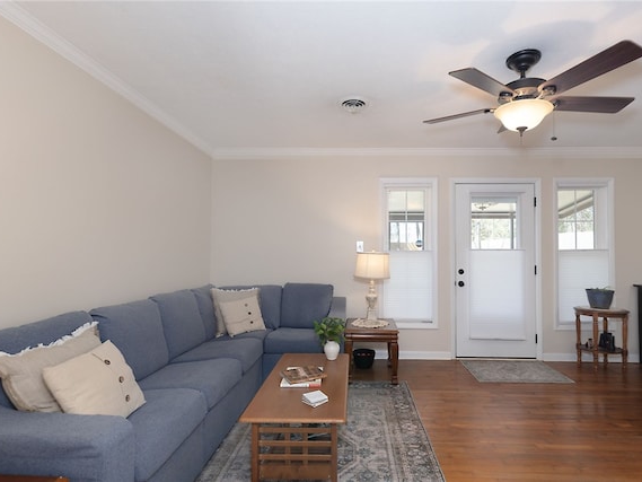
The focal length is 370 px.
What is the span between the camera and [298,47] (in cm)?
228

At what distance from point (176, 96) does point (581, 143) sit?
4.37m

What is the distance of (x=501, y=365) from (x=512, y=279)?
102 cm

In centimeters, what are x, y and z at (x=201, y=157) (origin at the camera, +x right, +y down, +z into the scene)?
(-140, -98, 432)

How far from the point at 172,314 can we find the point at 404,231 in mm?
2851

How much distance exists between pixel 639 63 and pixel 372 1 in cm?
197

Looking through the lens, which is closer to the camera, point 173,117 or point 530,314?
point 173,117

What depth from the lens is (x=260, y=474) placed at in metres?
2.01

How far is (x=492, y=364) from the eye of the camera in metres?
4.22

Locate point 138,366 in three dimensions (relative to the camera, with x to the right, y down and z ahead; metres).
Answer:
(-1.17, 0.81, 2.38)

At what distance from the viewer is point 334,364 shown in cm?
278

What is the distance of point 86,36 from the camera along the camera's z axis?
2212 mm

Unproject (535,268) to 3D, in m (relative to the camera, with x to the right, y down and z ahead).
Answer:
(2.59, 0.33, 4.39)

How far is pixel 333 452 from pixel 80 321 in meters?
1.60

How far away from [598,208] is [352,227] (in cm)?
306

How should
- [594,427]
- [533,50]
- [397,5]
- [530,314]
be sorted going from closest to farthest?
1. [397,5]
2. [533,50]
3. [594,427]
4. [530,314]

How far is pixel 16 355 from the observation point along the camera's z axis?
1.64 metres

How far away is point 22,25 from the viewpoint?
2.02m

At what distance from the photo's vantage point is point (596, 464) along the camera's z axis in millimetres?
2246

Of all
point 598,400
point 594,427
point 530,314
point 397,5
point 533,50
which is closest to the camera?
point 397,5

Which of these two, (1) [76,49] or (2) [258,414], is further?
(1) [76,49]

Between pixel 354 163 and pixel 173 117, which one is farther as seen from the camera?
pixel 354 163

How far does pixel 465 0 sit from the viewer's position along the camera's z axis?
1.83 meters
